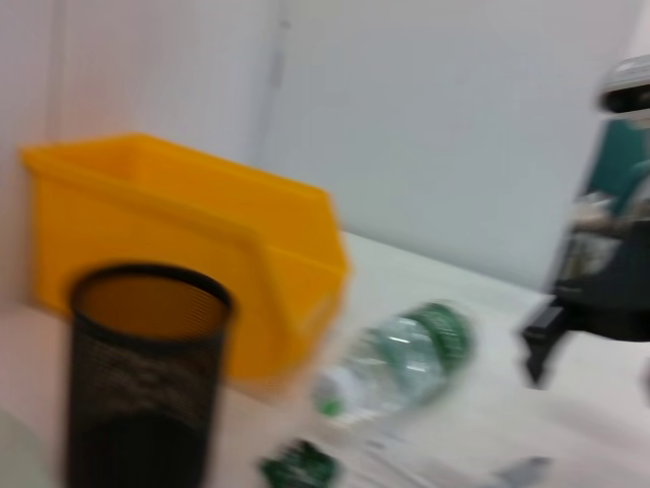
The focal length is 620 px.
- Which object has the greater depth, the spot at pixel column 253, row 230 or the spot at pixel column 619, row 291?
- the spot at pixel column 253, row 230
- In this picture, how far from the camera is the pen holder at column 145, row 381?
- 28.7 centimetres
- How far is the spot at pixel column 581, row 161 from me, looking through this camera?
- 73.3 centimetres
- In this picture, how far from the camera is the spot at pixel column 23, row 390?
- 38.4 centimetres
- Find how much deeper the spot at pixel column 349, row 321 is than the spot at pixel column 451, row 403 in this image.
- 9.9 centimetres
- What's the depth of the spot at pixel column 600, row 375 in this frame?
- 57.7 centimetres
